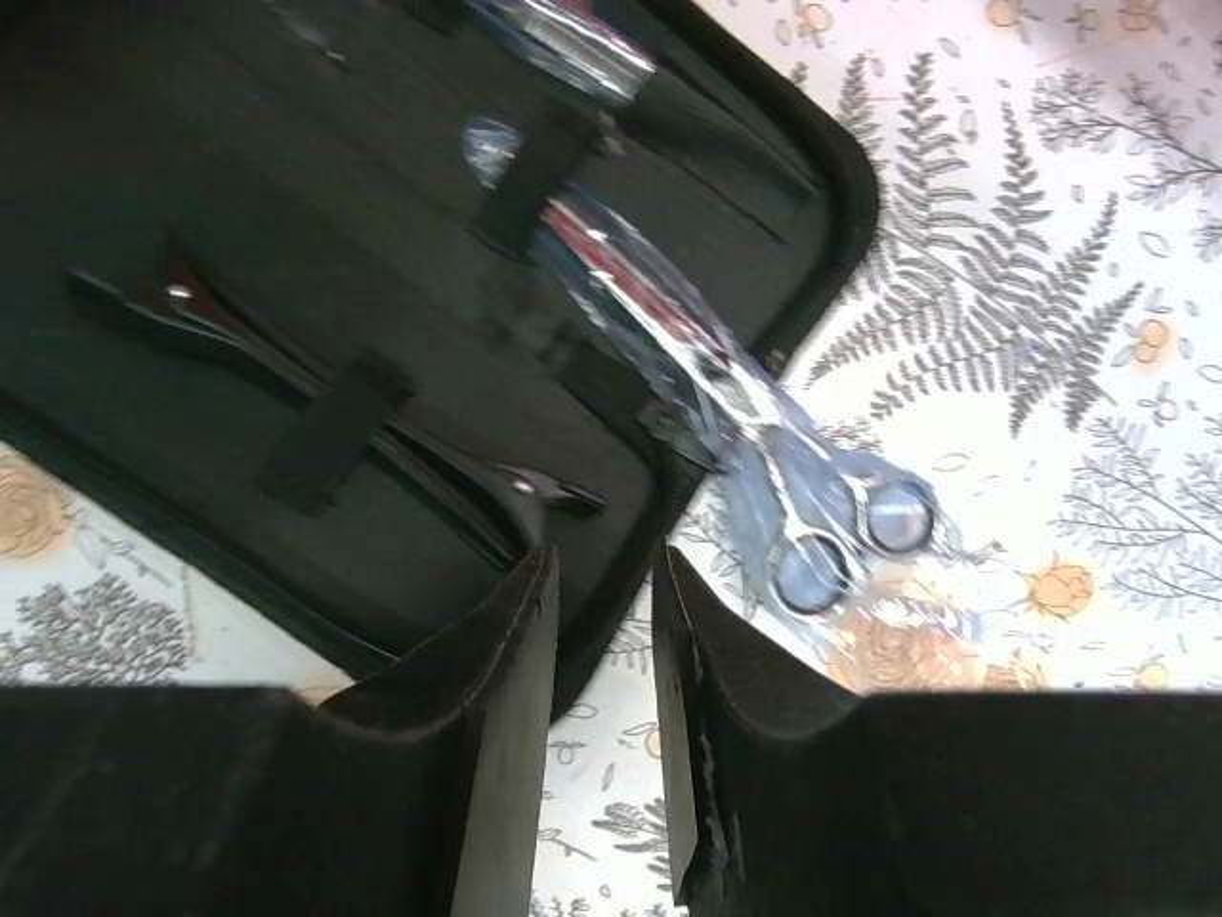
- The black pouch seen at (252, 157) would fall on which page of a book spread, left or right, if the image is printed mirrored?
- right
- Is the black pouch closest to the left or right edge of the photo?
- left
